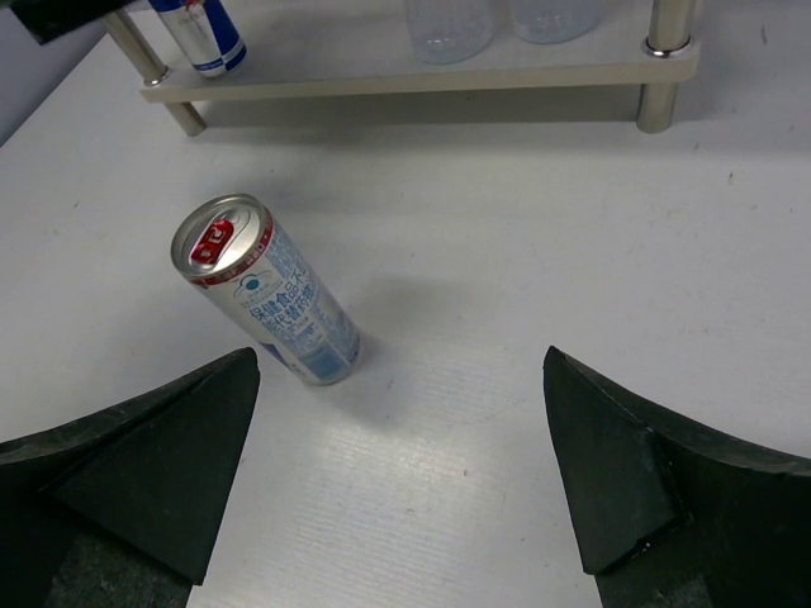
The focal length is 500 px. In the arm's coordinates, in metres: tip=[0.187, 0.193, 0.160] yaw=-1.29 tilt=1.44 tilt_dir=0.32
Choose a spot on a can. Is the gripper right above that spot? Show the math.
Can: pixel (232, 250)
Going straight down, the gripper lands at: (488, 481)
Error right in the image ≈ -0.093 m
Error up in the image ≈ 0.081 m
Image right, in the arm's axes = (cos(yaw), sin(yaw)) = (cos(-1.29), sin(-1.29)) = (0.277, -0.961)
Image up, in the arm's axes = (-sin(yaw), cos(yaw)) = (0.961, 0.277)
Move = error right × image right + error up × image up = -0.093 × (0.277, -0.961) + 0.081 × (0.961, 0.277) = (0.052, 0.112) m
Goal = tip + move = (0.187, 0.193) + (0.052, 0.112) = (0.239, 0.305) m
Length of the move = √(0.052² + 0.112²) = 0.123 m
Lined up (within 0.02 m)? 0.123 ≥ 0.02, so no
